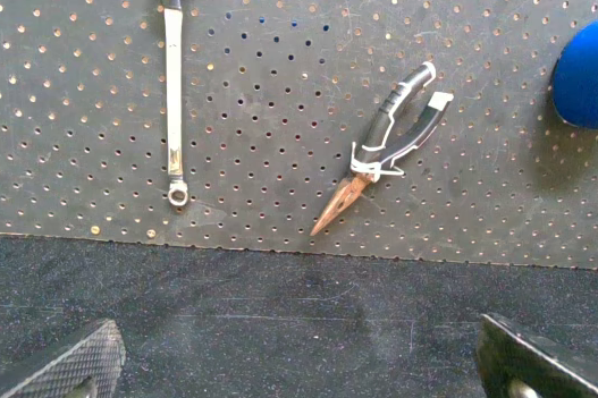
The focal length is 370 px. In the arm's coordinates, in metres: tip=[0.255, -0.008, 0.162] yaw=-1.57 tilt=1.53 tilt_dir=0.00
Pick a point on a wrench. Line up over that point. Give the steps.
Wrench: at (175, 101)
Going straight down, the gripper lands: below the image
Gap right in the image ≈ -0.103 m
Gap up in the image ≈ 0.241 m
Image right, in the arm's axes = (cos(yaw), sin(yaw)) = (cos(-1.57), sin(-1.57)) = (0.001, -1.000)
Image up, in the arm's axes = (-sin(yaw), cos(yaw)) = (1.000, 0.001)
Move = gap right * image right + gap up * image up = -0.103 * (0.001, -1.000) + 0.241 * (1.000, 0.001) = (0.241, 0.103) m
Target = tip + move = (0.255, -0.008) + (0.241, 0.103) = (0.496, 0.095) m
Distance to move = sqrt(0.241^2 + 0.103^2) = 0.262 m
Lined up already (within 0.02 m)? 0.262 >= 0.02, so no
